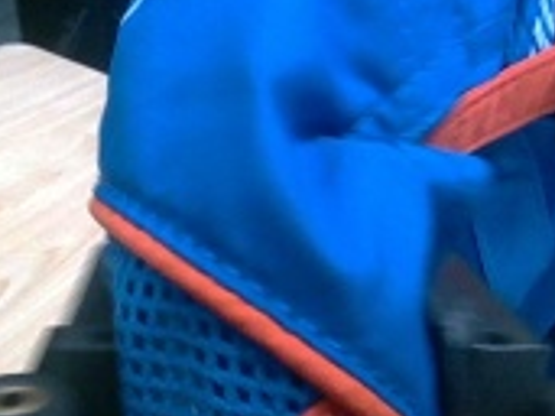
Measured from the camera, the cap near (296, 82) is 78 mm away.
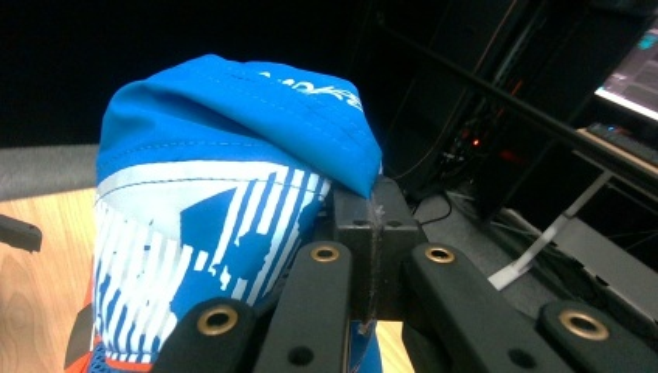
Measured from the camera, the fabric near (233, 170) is 89 mm away.
